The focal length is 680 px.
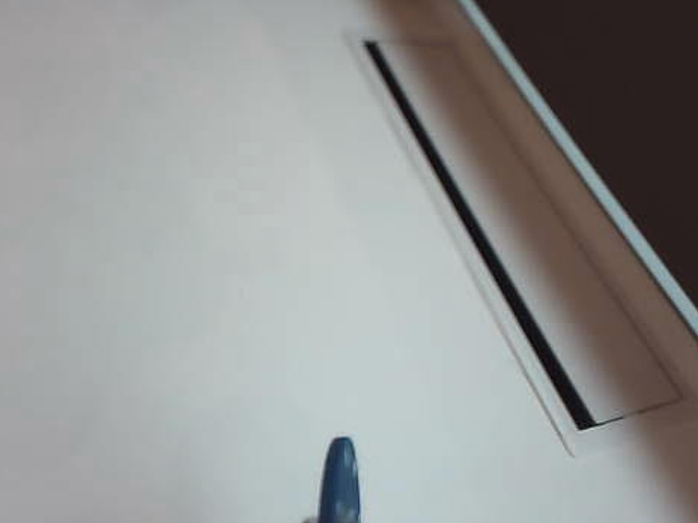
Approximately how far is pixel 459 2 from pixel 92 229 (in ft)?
1.485

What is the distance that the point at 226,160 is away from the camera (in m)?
0.441

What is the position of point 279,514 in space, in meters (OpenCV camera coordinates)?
(-0.031, 0.114, 0.312)

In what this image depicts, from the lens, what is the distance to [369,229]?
1.450 ft

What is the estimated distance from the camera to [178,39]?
0.501 m

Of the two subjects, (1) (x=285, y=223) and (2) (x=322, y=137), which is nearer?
(1) (x=285, y=223)

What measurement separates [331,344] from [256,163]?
0.140 metres

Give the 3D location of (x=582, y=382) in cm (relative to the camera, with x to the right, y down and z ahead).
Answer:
(14.4, 7.5, 41.4)

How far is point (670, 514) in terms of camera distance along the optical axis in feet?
1.218

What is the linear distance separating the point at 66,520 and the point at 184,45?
0.336 meters

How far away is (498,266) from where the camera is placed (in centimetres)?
45.6

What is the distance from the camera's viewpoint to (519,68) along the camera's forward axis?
629 mm

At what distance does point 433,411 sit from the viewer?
1.213 feet

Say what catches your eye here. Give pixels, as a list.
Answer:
- chip (340, 490)

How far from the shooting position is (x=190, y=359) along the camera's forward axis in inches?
13.71

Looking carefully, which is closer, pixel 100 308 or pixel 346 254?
pixel 100 308

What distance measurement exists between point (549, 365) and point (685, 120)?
0.190 meters

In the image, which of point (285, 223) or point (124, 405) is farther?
point (285, 223)
